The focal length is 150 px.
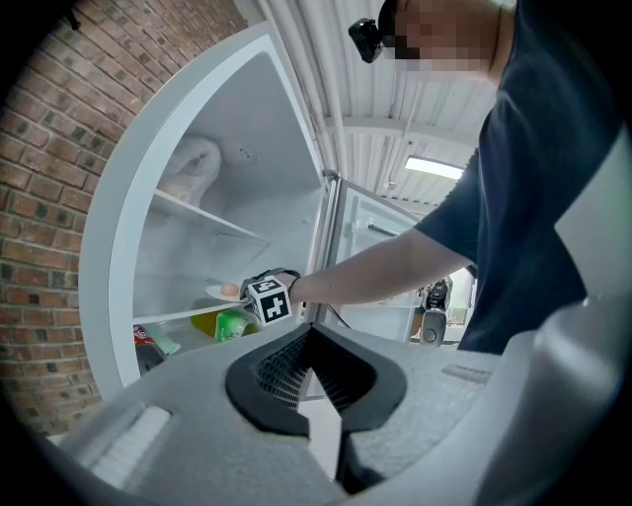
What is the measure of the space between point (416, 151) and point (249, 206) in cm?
223.7

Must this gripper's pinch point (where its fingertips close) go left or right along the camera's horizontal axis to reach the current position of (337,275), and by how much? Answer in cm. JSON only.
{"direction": "right", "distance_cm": 3.3}

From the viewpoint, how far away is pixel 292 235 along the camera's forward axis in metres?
0.488

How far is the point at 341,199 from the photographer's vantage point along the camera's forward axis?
0.478 meters

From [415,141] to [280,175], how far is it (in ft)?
6.671

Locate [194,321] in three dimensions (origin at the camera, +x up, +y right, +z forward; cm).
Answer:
(-25.1, -43.5, 41.7)

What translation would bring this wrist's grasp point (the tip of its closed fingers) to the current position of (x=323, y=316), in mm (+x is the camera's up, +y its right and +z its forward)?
(-146, 16, 323)

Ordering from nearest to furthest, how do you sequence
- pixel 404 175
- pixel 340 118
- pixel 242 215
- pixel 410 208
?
pixel 242 215 → pixel 340 118 → pixel 404 175 → pixel 410 208

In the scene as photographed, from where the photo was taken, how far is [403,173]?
2.054m

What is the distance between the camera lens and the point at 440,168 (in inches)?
50.12

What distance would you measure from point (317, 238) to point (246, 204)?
0.330 m

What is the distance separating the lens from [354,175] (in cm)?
248.6

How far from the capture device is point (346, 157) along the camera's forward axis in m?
1.691

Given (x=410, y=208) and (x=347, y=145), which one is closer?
(x=347, y=145)

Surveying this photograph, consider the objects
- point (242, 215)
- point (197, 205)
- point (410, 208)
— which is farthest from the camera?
point (410, 208)

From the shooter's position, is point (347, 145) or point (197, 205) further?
point (347, 145)

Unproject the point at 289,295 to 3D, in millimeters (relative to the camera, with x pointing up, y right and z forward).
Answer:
(-101, -59, 330)

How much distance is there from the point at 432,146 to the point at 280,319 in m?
2.434

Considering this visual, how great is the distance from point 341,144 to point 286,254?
160.0 centimetres

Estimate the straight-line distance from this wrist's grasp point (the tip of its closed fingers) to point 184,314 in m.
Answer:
0.289

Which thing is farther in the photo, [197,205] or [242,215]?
[242,215]

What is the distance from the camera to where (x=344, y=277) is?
273 mm

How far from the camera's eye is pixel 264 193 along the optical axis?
535mm

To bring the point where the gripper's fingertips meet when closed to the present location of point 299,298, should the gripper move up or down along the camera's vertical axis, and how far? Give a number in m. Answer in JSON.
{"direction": "down", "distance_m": 0.053}

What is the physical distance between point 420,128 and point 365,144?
2.514ft

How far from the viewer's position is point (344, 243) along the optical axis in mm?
465

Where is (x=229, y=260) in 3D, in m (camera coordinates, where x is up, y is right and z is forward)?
(-0.034, -0.333, 0.531)
